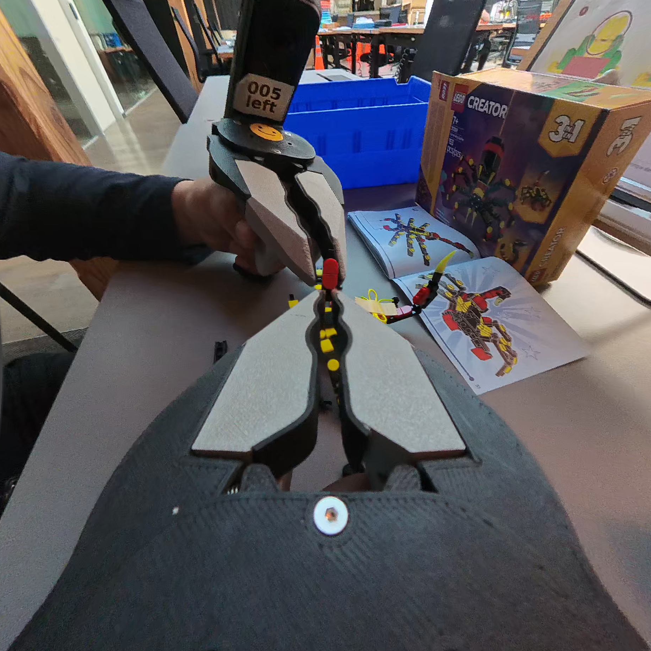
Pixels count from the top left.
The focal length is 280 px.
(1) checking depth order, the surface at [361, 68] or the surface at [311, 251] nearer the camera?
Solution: the surface at [311, 251]
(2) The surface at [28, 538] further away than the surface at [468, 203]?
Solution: no
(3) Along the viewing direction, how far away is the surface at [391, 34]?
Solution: 323.9 centimeters
